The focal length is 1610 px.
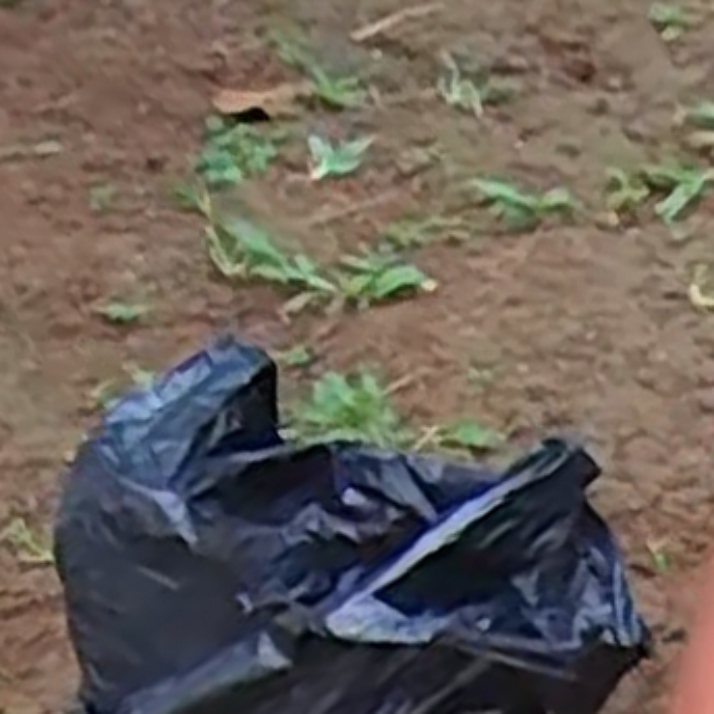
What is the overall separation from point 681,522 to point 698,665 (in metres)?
0.34

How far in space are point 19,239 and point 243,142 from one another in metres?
0.15

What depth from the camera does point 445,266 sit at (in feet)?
2.92

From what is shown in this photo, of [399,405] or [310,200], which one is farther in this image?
[310,200]

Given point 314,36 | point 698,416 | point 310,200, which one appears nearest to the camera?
point 698,416

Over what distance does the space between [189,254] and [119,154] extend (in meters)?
0.14

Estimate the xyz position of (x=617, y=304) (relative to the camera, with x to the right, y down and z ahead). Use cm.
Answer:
(13.4, -2.7, 84.4)

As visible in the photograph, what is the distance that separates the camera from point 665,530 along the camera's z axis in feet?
2.29

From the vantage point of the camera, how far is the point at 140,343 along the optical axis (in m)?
0.87

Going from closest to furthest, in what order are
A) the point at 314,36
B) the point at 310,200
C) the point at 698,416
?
1. the point at 698,416
2. the point at 310,200
3. the point at 314,36

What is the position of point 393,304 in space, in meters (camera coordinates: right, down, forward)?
(0.019, -0.028, 0.871)

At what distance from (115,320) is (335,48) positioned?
0.30 m

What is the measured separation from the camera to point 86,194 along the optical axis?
98.0 centimetres

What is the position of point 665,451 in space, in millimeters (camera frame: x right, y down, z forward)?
(140, 43, 739)

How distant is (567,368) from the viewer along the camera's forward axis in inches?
31.48

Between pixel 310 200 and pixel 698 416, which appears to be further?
pixel 310 200

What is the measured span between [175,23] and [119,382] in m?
0.39

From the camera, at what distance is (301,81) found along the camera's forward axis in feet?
3.46

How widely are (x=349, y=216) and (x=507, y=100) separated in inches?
6.45

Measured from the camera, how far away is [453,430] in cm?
76.2

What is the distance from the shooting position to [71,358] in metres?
0.85

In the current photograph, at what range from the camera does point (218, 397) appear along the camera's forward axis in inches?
23.39
